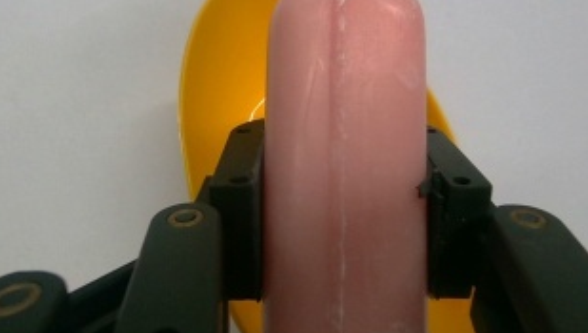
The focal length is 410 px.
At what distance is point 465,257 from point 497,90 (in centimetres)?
12.4

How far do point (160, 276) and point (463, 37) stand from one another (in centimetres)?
16.6

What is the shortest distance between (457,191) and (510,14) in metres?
0.15

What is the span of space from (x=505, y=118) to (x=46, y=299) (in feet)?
0.58

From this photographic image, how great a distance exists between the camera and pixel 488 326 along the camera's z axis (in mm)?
73

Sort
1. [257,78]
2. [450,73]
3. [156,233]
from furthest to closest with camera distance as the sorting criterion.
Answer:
[450,73]
[257,78]
[156,233]

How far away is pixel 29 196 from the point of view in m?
0.15

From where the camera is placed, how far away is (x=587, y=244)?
0.561ft

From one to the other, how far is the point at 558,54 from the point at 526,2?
1.09 inches

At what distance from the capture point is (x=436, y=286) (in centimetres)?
7.9

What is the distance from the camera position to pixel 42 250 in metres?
0.15

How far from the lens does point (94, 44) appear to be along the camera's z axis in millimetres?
159

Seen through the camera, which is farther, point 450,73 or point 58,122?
point 450,73

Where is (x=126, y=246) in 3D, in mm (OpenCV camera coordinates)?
(-60, 29, 151)

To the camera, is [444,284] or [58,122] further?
[58,122]

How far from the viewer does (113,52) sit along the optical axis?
0.524ft

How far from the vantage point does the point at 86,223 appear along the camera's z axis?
0.492 feet

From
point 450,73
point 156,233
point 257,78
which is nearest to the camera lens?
point 156,233

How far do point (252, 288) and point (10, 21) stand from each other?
0.482 feet

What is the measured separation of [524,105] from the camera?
0.18 metres

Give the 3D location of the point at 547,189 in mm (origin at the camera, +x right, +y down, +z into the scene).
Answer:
(108, 10, 172)

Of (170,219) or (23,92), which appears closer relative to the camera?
(170,219)

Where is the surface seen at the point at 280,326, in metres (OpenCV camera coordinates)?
(-0.002, 0.027, 0.071)
